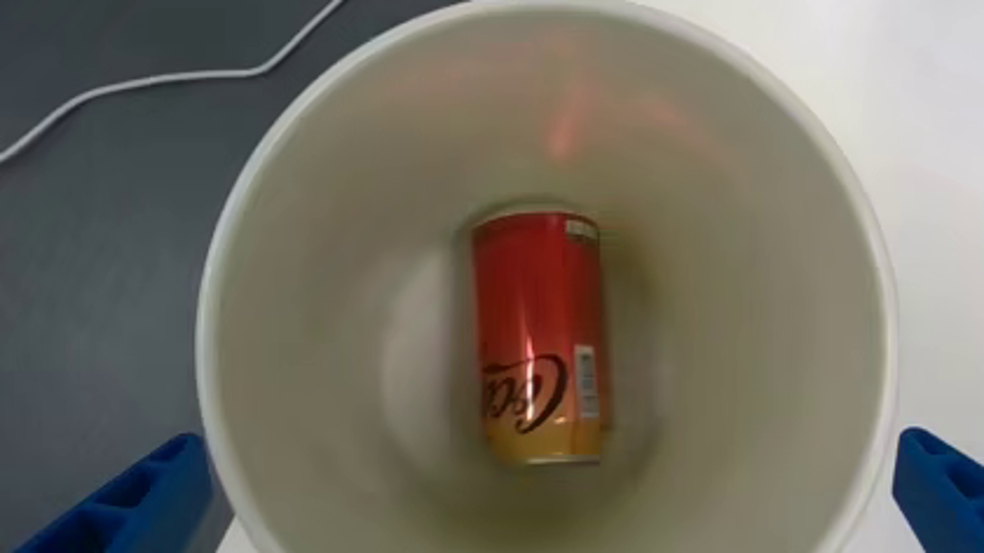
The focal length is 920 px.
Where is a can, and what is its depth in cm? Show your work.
Location: (540, 336)
Endpoints: (533, 211), (549, 466)
Size in the image = √((549 - 533)² + (466 - 211)²) = 256 px
Actual size ≈ 11.8 cm
Distance = focal length · actual size / size in the image = 920 · 11.8 / 256 = 42.4 cm
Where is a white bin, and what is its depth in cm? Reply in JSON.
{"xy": [256, 427], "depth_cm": 27.5}
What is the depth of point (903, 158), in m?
0.56
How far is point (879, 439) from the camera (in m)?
0.27
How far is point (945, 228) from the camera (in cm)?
54.5
